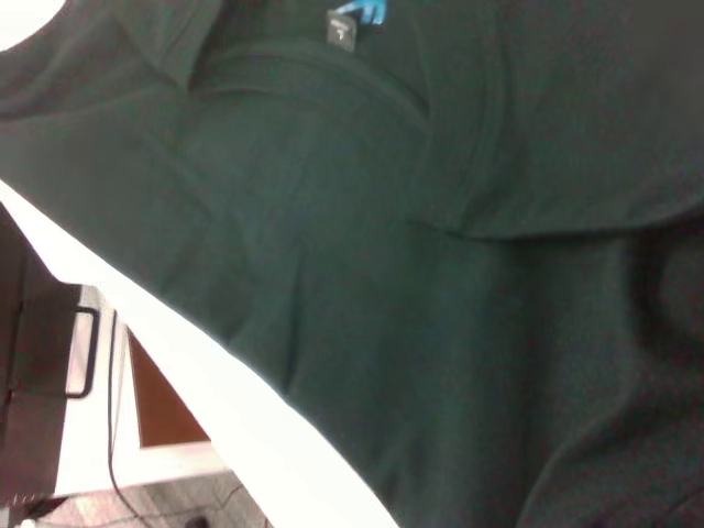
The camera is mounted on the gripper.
- How far off is the surface at x=67, y=149 from whoever took this picture in cm?
- I'd estimate 44.1 cm.
- The surface at x=103, y=19 is how far from the camera in cm?
- 44.5 cm, roughly.
- Find the depth of the surface at x=175, y=190. Answer in cm.
- About 37.3 cm.
- The surface at x=200, y=86 and the surface at x=256, y=275: which of them is farther from the lens?
- I'd go with the surface at x=200, y=86.
